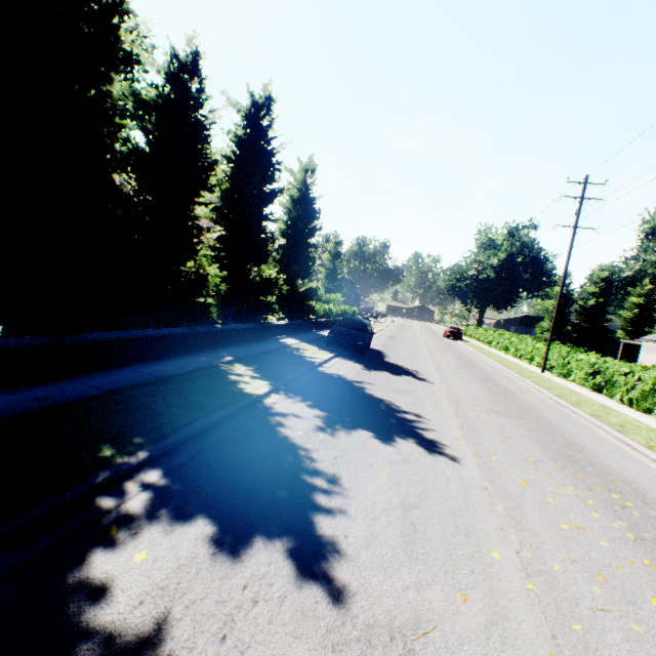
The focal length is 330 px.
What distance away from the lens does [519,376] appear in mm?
17047

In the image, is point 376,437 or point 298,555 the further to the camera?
point 376,437

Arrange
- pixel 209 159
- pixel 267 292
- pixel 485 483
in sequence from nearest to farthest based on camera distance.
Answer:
pixel 485 483 < pixel 209 159 < pixel 267 292

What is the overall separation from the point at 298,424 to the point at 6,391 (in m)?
4.76

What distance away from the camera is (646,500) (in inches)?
213

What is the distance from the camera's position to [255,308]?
15.1 metres

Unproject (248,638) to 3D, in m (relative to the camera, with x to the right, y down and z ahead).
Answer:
(-0.55, 2.15, 2.27)

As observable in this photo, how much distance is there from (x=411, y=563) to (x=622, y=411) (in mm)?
13671

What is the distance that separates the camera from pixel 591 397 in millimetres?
14367

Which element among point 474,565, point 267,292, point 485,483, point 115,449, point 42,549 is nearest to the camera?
point 42,549

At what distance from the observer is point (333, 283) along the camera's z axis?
6669 cm

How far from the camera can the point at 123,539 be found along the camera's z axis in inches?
115

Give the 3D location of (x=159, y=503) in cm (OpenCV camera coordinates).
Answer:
(-177, 185, 345)

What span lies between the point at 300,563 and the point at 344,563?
42 centimetres

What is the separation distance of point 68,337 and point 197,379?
256cm

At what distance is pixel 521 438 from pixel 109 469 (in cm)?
792

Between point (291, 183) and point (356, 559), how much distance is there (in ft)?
70.4

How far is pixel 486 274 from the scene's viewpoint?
68938 millimetres

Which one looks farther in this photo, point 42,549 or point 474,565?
point 474,565

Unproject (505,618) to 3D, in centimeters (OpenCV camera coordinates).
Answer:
(149, 244, 275)

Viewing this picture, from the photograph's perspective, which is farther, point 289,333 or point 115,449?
point 289,333

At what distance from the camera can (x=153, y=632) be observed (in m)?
2.21

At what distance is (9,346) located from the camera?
214 inches
